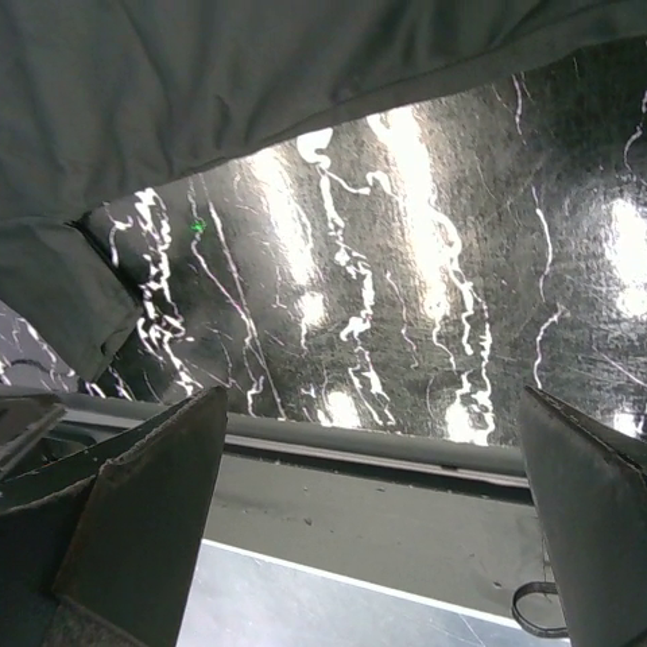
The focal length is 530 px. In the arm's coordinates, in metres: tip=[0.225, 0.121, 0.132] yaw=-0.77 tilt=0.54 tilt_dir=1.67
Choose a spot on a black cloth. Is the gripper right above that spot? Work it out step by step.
Black cloth: at (78, 104)
Where the gripper would land: (482, 248)
Gap right in the image ≈ -0.236 m
Gap up in the image ≈ 0.054 m
Image right, in the arm's axes = (cos(yaw), sin(yaw)) = (cos(-0.77), sin(-0.77)) = (0.718, -0.696)
Image up, in the arm's axes = (-sin(yaw), cos(yaw)) = (0.696, 0.718)
Move = gap right × image right + gap up × image up = -0.236 × (0.718, -0.696) + 0.054 × (0.696, 0.718) = (-0.132, 0.203) m
Goal = tip + move = (0.225, 0.121) + (-0.132, 0.203) = (0.093, 0.324) m
Length of the move = √((-0.132)² + 0.203²) = 0.242 m
Lined up (within 0.02 m)? 0.242 ≥ 0.02, so no
